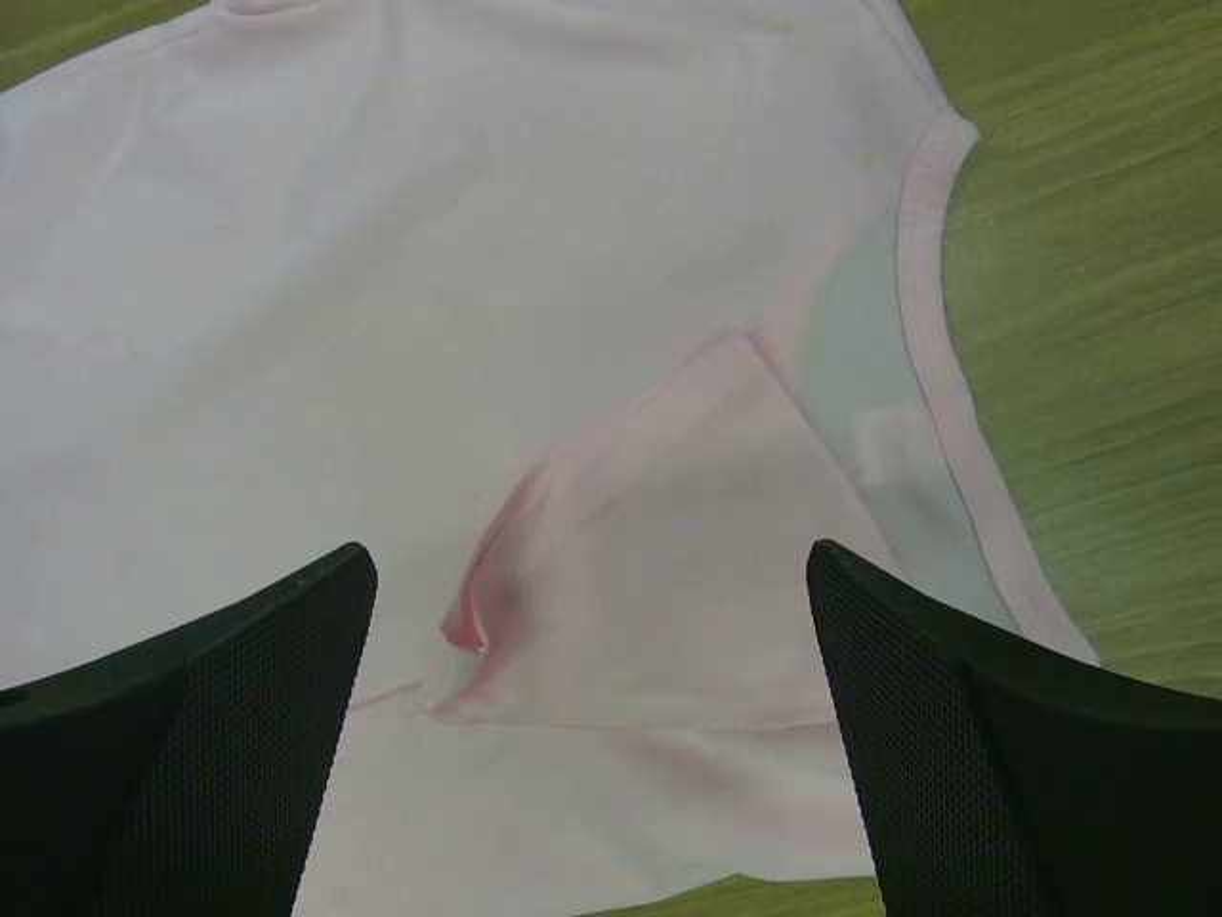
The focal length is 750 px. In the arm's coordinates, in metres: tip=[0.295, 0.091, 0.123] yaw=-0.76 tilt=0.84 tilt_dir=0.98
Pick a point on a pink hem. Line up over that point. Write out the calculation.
Pink hem: pixel (948, 142)
Where the gripper would land: (657, 504)
Offset right in the picture ≈ 0.093 m
Offset up in the picture ≈ 0.113 m
Picture right, in the arm's axes = (cos(yaw), sin(yaw)) = (cos(-0.76), sin(-0.76)) = (0.725, -0.689)
Picture up, in the arm's axes = (-sin(yaw), cos(yaw)) = (0.689, 0.725)
Move = offset right × picture right + offset up × picture up = 0.093 × (0.725, -0.689) + 0.113 × (0.689, 0.725) = (0.145, 0.018) m
Target = tip + move = (0.295, 0.091) + (0.145, 0.018) = (0.440, 0.109) m
Length of the move = √(0.145² + 0.018²) = 0.146 m
Already lined up (within 0.02 m)? 0.146 ≥ 0.02, so no
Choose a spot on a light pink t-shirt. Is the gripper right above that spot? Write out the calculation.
Light pink t-shirt: pixel (541, 300)
Where the gripper would land: (657, 504)
Offset right in the picture ≈ -0.039 m
Offset up in the picture ≈ 0.070 m
Picture right, in the arm's axes = (cos(yaw), sin(yaw)) = (cos(-0.76), sin(-0.76)) = (0.725, -0.689)
Picture up, in the arm's axes = (-sin(yaw), cos(yaw)) = (0.689, 0.725)
Move = offset right × picture right + offset up × picture up = -0.039 × (0.725, -0.689) + 0.070 × (0.689, 0.725) = (0.020, 0.078) m
Target = tip + move = (0.295, 0.091) + (0.020, 0.078) = (0.315, 0.169) m
Length of the move = √(0.020² + 0.078²) = 0.081 m
Lined up (within 0.02 m)? 0.081 ≥ 0.02, so no
